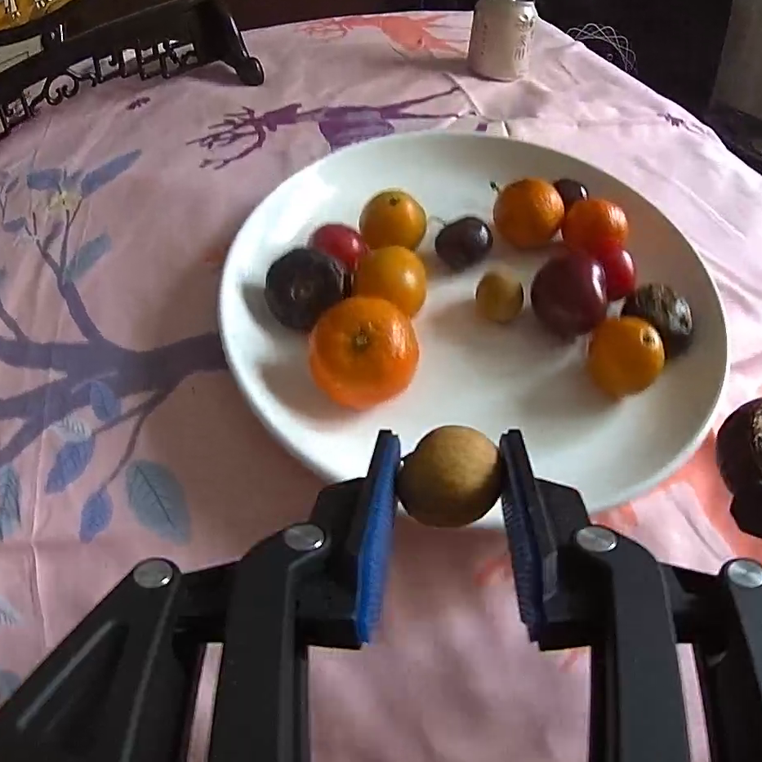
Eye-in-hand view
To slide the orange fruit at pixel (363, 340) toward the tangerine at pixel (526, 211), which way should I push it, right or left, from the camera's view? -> right
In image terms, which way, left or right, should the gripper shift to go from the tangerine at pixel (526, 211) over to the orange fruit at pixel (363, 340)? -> left
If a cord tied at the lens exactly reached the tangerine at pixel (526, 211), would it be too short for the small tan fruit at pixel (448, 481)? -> no
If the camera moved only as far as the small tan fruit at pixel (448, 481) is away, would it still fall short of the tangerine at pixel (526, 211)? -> yes
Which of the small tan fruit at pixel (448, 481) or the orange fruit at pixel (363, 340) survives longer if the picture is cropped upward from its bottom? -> the orange fruit
